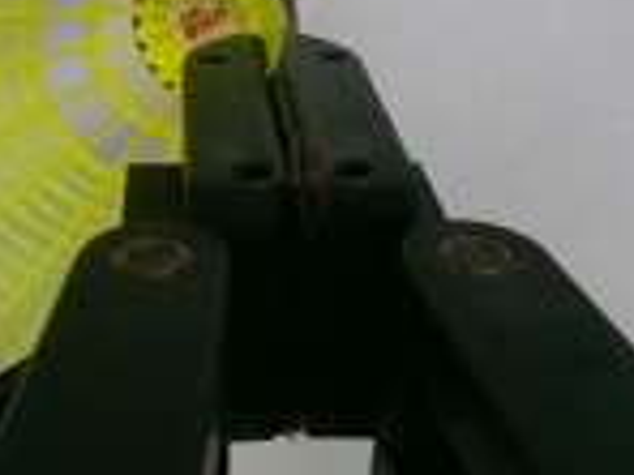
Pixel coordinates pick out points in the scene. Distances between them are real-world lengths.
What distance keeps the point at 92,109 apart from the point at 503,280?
128 millimetres

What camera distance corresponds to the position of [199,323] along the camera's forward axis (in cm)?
7.3

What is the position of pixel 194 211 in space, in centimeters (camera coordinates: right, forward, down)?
(-1.2, 8.8, -0.3)

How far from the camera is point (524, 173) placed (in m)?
0.255

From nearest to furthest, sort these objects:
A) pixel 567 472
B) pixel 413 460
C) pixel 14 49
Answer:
pixel 567 472 → pixel 413 460 → pixel 14 49

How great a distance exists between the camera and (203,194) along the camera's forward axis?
0.290 feet

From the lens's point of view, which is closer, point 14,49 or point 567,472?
point 567,472

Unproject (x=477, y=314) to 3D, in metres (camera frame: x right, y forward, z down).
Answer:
(0.012, 0.076, 0.006)

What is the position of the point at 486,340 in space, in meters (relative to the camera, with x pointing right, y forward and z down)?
(0.012, 0.072, 0.008)

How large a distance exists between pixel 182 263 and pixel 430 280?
2.1cm

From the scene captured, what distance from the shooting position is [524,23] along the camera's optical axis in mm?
247

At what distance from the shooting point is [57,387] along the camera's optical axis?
0.210ft

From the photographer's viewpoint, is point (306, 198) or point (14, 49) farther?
point (14, 49)

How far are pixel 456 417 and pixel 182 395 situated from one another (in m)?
0.021

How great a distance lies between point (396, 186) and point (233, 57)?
4.9 cm

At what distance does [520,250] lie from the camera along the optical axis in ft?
0.278

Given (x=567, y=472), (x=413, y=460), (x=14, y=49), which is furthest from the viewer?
(x=14, y=49)

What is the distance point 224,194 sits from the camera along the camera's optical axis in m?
0.089

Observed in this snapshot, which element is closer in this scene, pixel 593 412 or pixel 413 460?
pixel 593 412

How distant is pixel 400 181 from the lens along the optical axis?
9.1cm

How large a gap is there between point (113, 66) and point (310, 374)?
112 mm

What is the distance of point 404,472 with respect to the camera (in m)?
0.088
